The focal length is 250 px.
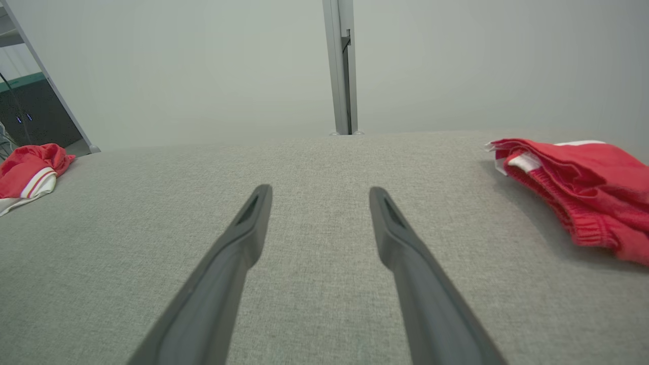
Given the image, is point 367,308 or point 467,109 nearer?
point 367,308

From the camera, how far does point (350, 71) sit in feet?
2.079

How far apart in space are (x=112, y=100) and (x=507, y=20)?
1146mm

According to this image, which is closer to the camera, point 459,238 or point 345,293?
point 345,293

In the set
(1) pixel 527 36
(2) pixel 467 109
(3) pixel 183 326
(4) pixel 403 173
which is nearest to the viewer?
(3) pixel 183 326

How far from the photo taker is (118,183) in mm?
364

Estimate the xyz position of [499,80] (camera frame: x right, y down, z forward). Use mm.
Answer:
(412, -233, 572)

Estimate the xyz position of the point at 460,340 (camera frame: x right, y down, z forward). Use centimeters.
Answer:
(3.0, 3.5, 5.3)

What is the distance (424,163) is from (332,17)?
46.2 cm

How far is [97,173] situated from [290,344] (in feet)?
1.533

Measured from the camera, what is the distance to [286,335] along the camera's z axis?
0.521 feet

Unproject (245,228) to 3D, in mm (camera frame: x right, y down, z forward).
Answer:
(-25, 16, 80)

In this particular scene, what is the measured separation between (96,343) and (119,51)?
86.2 centimetres

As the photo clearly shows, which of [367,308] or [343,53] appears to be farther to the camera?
[343,53]

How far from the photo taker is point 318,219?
23.8 centimetres

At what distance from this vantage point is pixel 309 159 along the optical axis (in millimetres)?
349

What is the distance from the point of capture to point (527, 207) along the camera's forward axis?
22.4 centimetres

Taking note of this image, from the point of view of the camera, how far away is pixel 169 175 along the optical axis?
1.180 feet

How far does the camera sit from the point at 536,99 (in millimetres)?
574

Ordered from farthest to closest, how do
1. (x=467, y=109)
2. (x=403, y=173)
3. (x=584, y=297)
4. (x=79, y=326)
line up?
(x=467, y=109) > (x=403, y=173) > (x=79, y=326) > (x=584, y=297)

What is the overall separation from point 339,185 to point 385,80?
453mm

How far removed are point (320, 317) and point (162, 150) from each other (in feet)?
1.535

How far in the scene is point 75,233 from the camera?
0.270 metres
